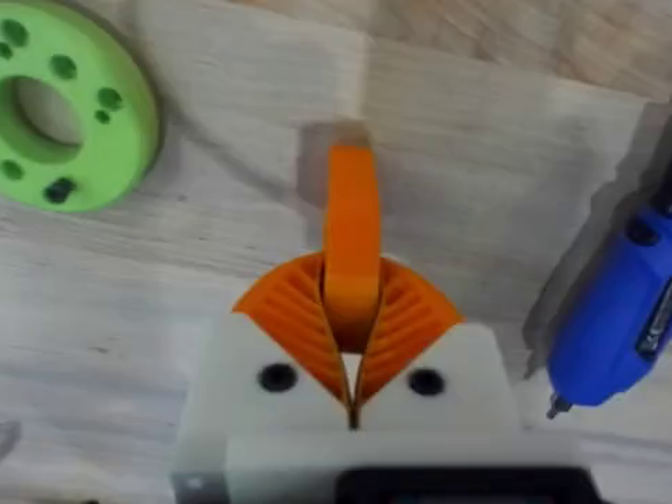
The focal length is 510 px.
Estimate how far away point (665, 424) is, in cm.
34.1
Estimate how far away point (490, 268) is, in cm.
27.2
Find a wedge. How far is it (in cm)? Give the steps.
Pixel: (352, 230)
Edges: (324, 241), (381, 241)
Size in the image = 381 − 324 = 57 px
Actual size ≈ 2.1 cm
Depth = focal length × actual size / size in the image = 510 × 2.1 / 57 = 18.8 cm
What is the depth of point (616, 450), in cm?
35.6
